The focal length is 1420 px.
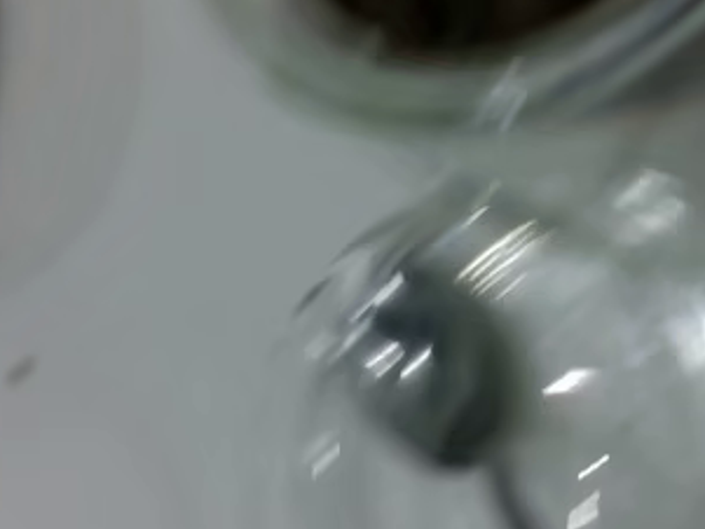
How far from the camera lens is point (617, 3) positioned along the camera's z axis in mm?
126

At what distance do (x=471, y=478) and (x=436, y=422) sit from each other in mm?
11

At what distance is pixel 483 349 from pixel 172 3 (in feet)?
0.334

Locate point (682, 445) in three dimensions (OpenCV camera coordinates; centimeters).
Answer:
(4.5, 2.5, 19.0)

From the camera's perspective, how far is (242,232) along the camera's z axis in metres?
0.255

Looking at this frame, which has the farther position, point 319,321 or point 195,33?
point 195,33

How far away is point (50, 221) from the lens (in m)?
0.294

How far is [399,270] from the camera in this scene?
228 millimetres

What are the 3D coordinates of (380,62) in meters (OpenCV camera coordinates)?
(0.003, -0.020, 0.144)

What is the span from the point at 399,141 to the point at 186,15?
62mm

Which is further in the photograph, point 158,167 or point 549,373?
point 158,167

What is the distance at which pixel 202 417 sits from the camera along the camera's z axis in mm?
256

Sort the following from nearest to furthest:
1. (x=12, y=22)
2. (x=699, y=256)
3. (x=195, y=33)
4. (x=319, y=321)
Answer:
(x=699, y=256) < (x=319, y=321) < (x=195, y=33) < (x=12, y=22)

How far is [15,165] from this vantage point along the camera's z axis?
0.304 metres

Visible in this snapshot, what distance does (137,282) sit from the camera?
0.274 metres

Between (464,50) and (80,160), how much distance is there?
163 millimetres

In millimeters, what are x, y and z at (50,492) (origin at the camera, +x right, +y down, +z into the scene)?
(-59, 45, 283)

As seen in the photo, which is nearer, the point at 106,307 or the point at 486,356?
the point at 486,356

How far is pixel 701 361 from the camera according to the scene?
18.9cm

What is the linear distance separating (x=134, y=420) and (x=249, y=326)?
3.5 cm

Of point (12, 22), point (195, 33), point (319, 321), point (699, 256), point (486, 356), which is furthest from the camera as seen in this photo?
point (12, 22)

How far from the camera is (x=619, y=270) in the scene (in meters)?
0.197

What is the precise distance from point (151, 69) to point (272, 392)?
7.2 cm
